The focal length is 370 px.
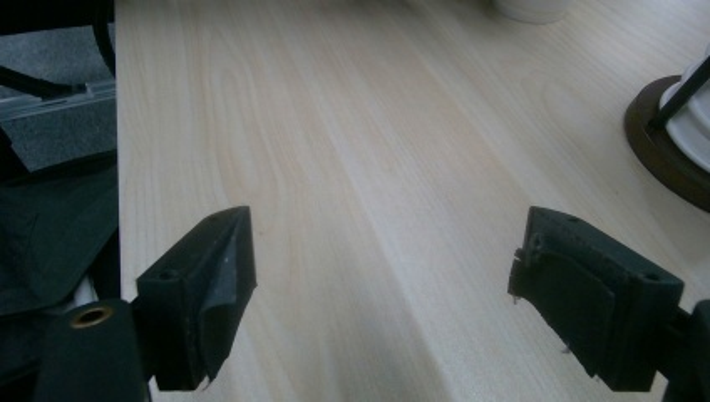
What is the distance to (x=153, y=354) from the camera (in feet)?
0.215

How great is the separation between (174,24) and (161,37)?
0.017 metres

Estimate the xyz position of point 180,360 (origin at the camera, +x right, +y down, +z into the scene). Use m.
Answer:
(-0.032, 0.029, 0.066)

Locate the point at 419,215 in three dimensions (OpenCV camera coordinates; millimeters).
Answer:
(31, 7, 174)

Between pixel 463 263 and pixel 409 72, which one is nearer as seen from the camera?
pixel 463 263

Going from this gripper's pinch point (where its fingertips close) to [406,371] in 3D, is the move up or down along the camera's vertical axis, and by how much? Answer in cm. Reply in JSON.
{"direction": "down", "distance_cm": 5.7}

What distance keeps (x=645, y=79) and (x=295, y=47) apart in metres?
0.233

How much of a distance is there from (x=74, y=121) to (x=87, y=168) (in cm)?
83.5

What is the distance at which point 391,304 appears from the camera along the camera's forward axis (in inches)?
5.90

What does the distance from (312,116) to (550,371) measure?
16.6 cm

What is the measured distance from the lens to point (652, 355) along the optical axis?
66mm

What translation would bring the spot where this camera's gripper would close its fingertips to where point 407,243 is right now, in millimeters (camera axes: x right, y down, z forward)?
(15, 13, 53)

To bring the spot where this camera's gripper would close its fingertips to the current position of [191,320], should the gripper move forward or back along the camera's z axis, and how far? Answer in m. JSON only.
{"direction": "back", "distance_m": 0.047}

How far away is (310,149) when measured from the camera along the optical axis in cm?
19.4

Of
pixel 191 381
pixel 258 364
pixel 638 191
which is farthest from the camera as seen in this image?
pixel 638 191

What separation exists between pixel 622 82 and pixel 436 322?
21.0 cm

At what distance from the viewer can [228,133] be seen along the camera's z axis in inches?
7.83

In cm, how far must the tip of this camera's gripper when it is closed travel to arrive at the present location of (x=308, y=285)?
5.7

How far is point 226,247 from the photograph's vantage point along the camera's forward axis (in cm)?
8.0

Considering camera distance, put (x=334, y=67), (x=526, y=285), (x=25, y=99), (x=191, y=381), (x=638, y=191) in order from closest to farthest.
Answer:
(x=191, y=381)
(x=526, y=285)
(x=638, y=191)
(x=334, y=67)
(x=25, y=99)

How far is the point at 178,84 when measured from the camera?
0.219m

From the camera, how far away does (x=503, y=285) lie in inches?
6.13

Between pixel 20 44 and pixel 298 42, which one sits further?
pixel 20 44

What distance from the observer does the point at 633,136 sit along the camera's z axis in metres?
0.201

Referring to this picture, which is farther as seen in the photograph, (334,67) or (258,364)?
(334,67)

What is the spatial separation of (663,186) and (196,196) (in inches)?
9.38

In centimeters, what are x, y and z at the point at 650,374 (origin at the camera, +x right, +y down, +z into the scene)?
(5.5, 3.2, 6.8)
